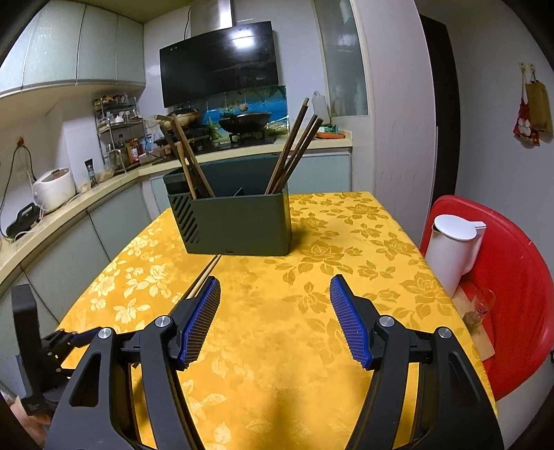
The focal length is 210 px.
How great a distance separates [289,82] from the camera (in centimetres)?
126.6

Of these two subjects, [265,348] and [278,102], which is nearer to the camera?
[265,348]

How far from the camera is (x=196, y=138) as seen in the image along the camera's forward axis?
114.2 centimetres

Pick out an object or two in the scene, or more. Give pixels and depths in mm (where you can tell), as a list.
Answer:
- white jug [454, 248]: 380 mm
- red chair [511, 295]
- rice cooker [54, 189]
- loose chopsticks [205, 277]

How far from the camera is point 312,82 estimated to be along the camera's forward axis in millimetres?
1259

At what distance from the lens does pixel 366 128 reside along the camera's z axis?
72.2cm

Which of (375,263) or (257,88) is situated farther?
(257,88)

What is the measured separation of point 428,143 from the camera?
661 millimetres

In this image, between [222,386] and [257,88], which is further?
[257,88]

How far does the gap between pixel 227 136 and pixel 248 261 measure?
1366 mm

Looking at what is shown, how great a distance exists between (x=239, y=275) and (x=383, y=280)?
0.23 metres

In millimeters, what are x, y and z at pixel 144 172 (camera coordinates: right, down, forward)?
(-753, -317, 1038)

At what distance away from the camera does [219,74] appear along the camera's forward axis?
113.3cm

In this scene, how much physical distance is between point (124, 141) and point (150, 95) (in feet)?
1.52

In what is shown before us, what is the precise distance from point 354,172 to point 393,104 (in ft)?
1.39

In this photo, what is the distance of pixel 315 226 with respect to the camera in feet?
1.46

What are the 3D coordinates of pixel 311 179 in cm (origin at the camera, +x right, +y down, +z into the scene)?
(18.3, -23.8, 104.8)

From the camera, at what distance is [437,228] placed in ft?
1.39
